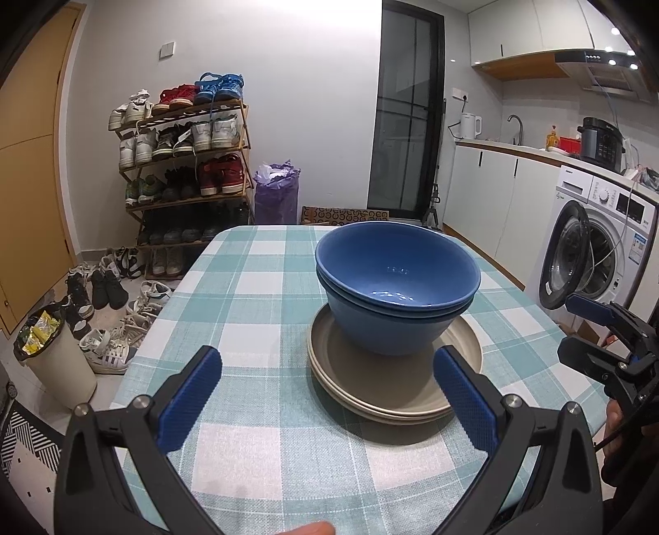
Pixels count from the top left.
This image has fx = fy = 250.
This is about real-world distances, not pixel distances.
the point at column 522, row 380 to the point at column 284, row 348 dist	12.5 inches
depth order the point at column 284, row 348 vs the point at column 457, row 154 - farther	The point at column 457, row 154
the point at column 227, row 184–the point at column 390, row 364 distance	40.5 inches
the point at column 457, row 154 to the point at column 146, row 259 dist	97.1 inches
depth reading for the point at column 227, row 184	39.5 inches
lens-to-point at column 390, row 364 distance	10.1 inches
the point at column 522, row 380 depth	9.3 inches
